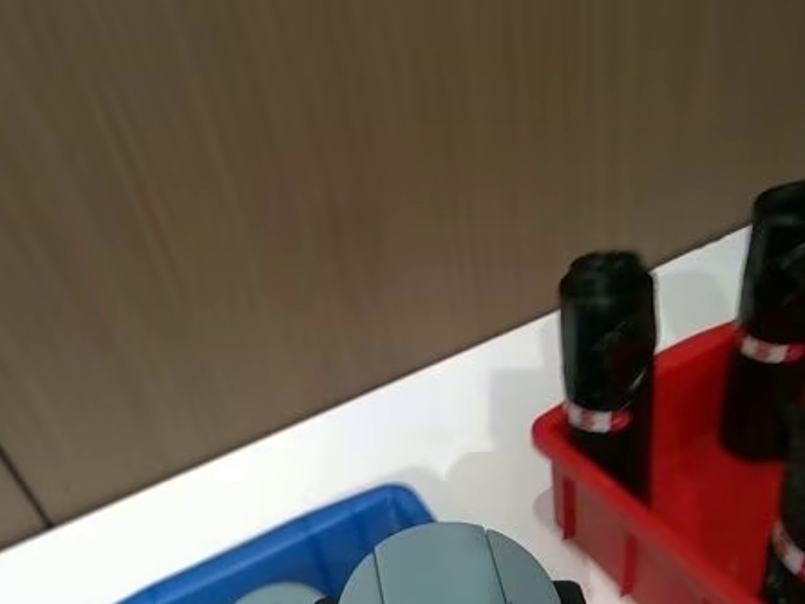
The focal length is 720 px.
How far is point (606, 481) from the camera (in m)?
0.326
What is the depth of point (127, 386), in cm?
44.2
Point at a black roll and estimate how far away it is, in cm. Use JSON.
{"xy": [606, 286], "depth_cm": 29.7}
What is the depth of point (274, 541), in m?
0.323
